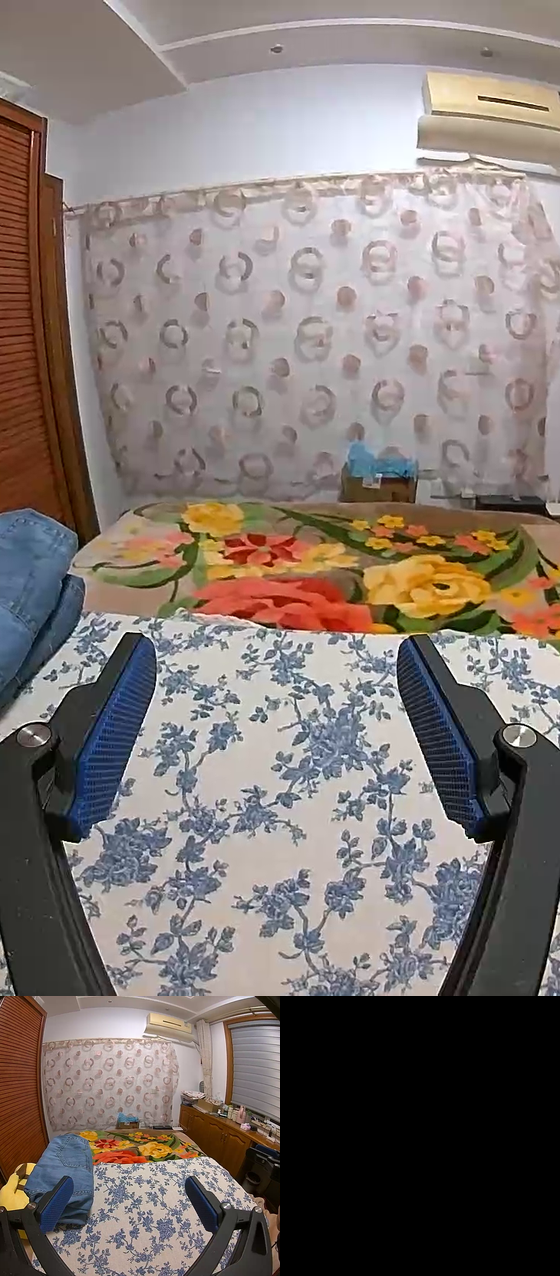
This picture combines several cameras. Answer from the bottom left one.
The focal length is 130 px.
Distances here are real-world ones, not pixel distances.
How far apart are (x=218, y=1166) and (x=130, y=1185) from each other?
392mm

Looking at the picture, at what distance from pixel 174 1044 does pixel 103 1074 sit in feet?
4.259

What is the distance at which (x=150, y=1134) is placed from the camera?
4.821 feet

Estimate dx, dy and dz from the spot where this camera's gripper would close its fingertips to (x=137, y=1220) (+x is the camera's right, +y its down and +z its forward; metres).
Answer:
(0.008, 0.156, 0.137)

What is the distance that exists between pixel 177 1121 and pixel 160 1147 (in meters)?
1.319

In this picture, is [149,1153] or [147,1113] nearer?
[149,1153]

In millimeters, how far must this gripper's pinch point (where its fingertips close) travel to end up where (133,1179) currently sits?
297

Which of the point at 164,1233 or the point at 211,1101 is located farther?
the point at 211,1101

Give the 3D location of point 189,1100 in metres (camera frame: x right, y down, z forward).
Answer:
(0.829, -0.596, 2.076)

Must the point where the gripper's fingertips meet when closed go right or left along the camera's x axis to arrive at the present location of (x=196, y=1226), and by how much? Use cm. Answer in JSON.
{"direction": "right", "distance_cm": 15.4}

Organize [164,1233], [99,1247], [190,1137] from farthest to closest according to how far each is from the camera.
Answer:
[190,1137] → [164,1233] → [99,1247]

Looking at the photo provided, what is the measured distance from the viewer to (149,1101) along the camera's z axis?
6.930 feet

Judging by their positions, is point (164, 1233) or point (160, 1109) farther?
point (160, 1109)

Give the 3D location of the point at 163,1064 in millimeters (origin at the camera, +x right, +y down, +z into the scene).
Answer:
(407, -1157, 1920)

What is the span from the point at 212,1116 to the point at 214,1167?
1341 mm

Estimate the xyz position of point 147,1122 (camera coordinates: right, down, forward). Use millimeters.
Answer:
(136, -221, 2224)

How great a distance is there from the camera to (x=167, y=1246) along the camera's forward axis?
0.201 meters

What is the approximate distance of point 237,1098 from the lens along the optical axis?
4.943ft

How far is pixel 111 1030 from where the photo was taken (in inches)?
60.38

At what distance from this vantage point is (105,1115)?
2.020 m

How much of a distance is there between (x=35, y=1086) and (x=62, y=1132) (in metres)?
1.220

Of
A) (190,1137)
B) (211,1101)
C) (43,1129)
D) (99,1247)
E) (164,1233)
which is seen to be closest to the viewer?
(99,1247)

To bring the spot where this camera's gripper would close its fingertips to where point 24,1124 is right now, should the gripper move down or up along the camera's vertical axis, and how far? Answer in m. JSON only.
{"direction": "up", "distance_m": 0.131}

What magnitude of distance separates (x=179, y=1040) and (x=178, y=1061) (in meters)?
0.409

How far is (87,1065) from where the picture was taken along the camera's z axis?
65.53 inches

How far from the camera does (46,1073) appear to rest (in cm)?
150.1

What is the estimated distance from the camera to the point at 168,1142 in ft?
4.281
